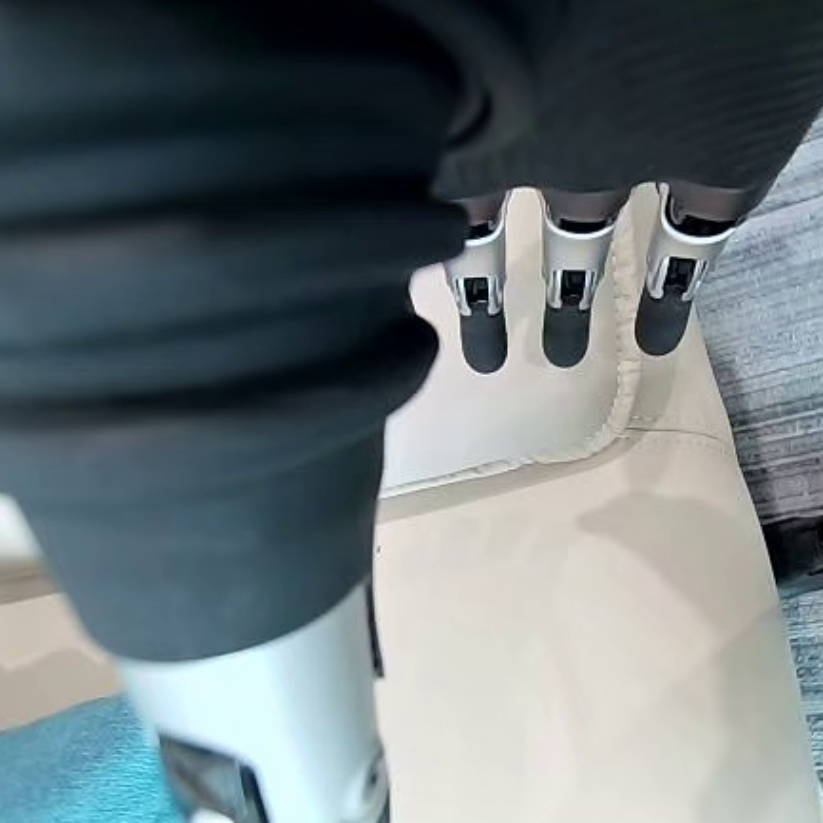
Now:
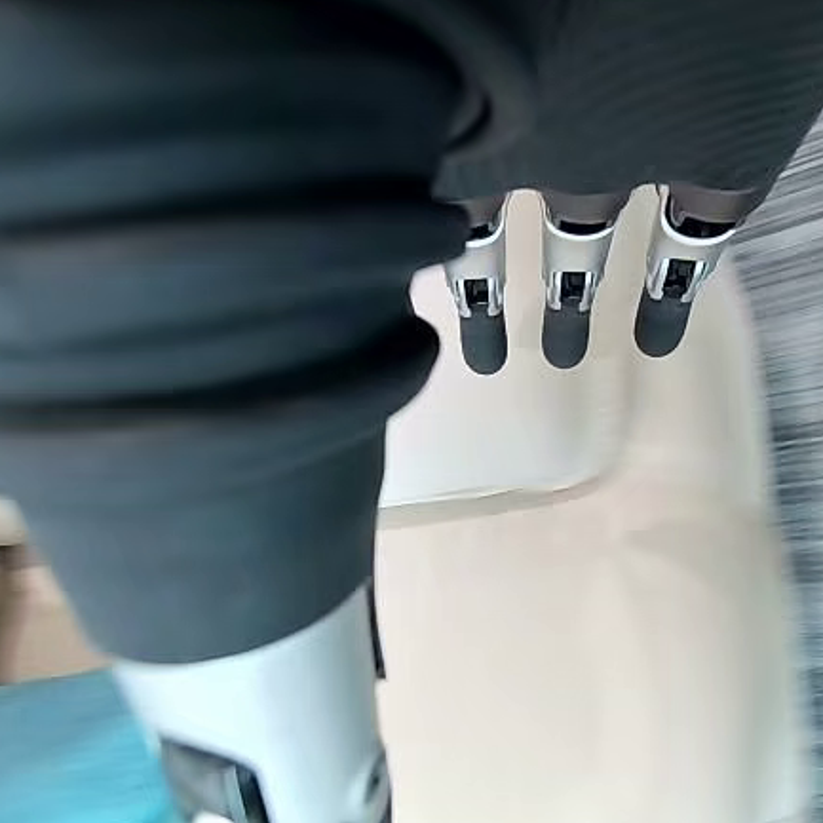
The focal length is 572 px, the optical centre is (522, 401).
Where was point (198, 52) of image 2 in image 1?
on the gripper
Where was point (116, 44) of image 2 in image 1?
on the gripper
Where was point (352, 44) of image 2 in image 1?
on the gripper
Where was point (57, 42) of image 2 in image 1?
on the gripper
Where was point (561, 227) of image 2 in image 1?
on the gripper
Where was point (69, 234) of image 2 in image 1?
on the gripper
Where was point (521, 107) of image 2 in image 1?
on the gripper
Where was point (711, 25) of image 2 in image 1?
on the gripper
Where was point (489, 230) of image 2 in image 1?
on the gripper
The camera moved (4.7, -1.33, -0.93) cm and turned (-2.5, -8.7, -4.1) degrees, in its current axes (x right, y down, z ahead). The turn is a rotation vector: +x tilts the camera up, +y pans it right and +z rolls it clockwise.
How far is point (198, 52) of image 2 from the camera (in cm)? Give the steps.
Same point in image 1: it moves with the camera, so can't triangulate
Estimated depth ≈ 4.0 cm
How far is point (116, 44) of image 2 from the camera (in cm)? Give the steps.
Same point in image 1: it moves with the camera, so can't triangulate
Estimated depth ≈ 3.8 cm
